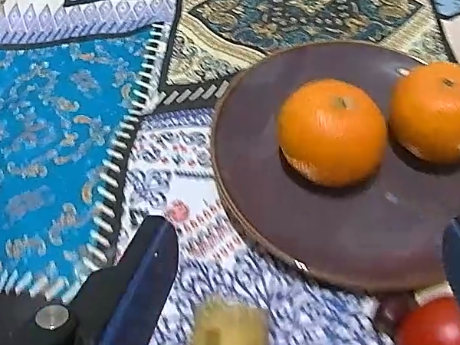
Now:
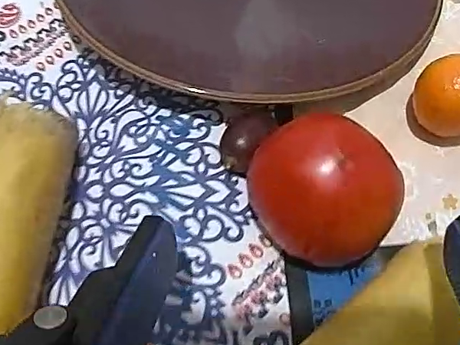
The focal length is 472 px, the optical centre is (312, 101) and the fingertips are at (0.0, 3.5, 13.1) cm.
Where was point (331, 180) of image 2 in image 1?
[456, 342]
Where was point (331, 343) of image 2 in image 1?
out of view
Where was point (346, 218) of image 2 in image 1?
out of view
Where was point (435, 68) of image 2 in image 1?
out of view
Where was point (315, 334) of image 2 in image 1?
out of view
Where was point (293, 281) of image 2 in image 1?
out of view
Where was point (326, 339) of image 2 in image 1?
out of view
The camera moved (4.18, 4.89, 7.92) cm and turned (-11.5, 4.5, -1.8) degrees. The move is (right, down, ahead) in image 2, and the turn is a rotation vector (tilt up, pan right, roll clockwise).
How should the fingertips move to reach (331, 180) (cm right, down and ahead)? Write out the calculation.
In image 1: (456, 342)
Lens distortion: too large to triangulate
Depth by eye: about 13.2 cm
Right of the camera = (x - centre x) * depth / focal length = (331 - 312) * 13.2 / 472 = 0.5 cm
Down from the camera = (y - centre y) * depth / focal length = (180 - 101) * 13.2 / 472 = 2.2 cm
Offset = (right, down, depth) - fingertips = (0.5, 2.2, 13.2) - (0.0, 3.5, 13.1) = (0.5, -1.3, 0.1) cm
Would the fingertips close on that exact spot? maybe
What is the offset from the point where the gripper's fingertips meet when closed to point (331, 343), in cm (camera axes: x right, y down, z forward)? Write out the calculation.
In image 1: out of view, so can't triangulate
Depth by eye: about 11.4 cm
Right of the camera: about 0.5 cm
Down from the camera: about 6.4 cm
Offset = (right, down, depth) - fingertips = (0.5, 6.4, 11.4) - (0.0, 3.5, 13.1) = (0.5, 2.9, -1.7) cm
Would the fingertips close on that exact spot? no
